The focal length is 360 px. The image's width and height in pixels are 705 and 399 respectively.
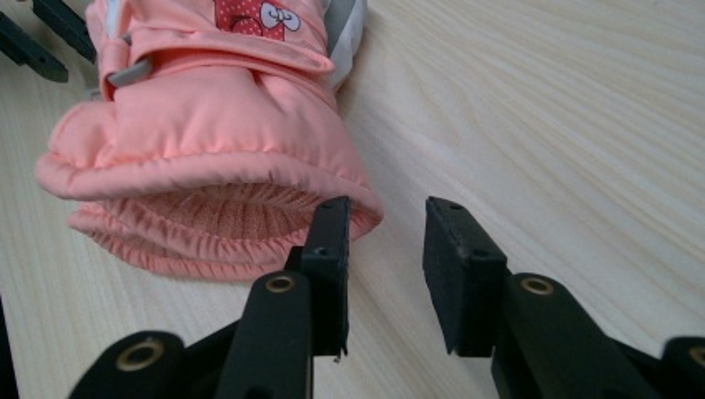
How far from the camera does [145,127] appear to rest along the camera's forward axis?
0.338 ft

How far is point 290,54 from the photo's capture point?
14.7cm

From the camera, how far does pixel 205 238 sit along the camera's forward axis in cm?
16.1

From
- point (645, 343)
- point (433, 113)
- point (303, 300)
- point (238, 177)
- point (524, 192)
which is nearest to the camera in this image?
point (303, 300)

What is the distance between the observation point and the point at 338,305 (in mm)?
76

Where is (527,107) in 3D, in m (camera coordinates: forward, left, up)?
(0.193, -0.094, 0.049)

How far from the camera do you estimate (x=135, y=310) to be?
0.176m

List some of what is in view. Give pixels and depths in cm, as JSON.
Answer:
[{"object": "cuff", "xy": [207, 225], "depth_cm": 15.7}]

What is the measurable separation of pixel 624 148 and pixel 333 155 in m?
0.145

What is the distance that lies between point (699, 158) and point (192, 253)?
0.234m

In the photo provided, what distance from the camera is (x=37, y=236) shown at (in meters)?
0.207

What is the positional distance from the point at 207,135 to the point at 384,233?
9.9 cm

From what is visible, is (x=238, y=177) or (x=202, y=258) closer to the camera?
(x=238, y=177)

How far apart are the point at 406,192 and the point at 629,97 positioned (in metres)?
0.126

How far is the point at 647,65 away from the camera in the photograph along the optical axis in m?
0.192

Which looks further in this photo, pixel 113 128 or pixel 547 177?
pixel 547 177

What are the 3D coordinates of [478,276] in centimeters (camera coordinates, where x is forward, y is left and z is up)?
(7.3, -2.6, -1.6)

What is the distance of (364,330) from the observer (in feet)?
0.513
